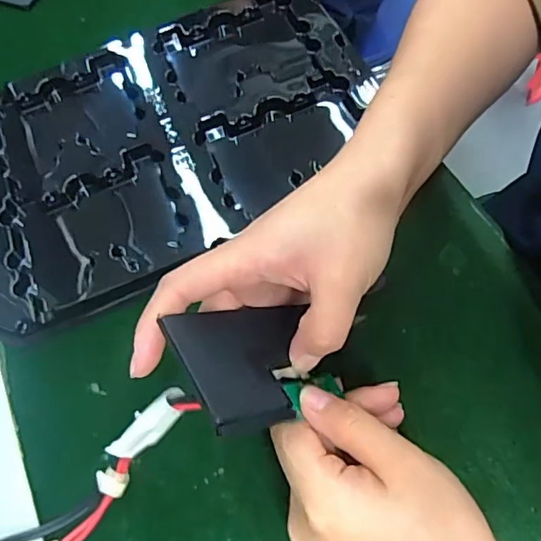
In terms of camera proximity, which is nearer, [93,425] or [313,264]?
[313,264]

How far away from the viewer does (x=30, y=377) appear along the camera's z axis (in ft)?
1.042

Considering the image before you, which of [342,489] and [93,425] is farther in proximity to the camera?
[93,425]

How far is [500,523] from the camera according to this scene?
0.826 feet

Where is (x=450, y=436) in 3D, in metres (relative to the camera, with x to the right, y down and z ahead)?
(0.093, 0.085, 0.273)

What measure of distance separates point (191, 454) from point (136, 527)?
0.043 meters

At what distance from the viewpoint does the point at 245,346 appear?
0.231 meters

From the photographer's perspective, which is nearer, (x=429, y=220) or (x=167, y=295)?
(x=167, y=295)

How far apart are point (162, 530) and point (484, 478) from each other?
0.529 ft

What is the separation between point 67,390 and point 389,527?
20.0 cm

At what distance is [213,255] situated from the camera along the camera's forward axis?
229mm

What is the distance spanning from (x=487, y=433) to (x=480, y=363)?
0.037m

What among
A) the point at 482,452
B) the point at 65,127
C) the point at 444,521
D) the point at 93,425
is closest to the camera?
the point at 444,521

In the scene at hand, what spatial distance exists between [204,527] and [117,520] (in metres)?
0.045

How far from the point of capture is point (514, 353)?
28.5 centimetres

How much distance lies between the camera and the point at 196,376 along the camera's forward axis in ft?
0.683

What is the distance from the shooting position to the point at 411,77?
0.265 m

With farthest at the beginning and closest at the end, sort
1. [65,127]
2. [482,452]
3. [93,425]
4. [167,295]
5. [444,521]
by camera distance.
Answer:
1. [65,127]
2. [93,425]
3. [482,452]
4. [167,295]
5. [444,521]

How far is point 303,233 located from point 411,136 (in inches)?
2.79

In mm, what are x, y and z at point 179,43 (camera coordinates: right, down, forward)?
(-72, -179, 420)

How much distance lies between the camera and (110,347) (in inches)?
12.42

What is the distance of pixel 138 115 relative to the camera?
39.0 cm

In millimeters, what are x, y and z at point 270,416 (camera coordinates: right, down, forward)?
(0, 56, 208)
